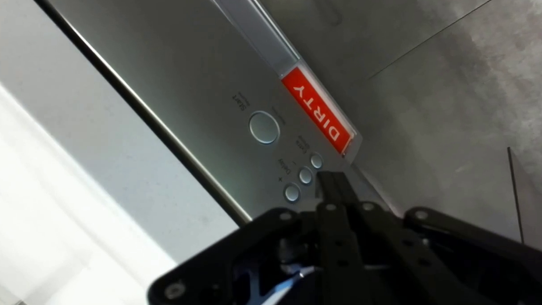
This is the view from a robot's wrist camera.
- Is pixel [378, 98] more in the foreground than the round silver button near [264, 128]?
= no
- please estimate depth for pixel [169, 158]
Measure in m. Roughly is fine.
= 0.17
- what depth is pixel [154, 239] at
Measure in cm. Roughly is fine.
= 15
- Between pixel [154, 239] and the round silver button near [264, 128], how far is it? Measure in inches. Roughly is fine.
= 4
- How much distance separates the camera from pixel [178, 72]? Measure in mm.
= 185
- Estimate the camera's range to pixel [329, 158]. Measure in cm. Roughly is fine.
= 23
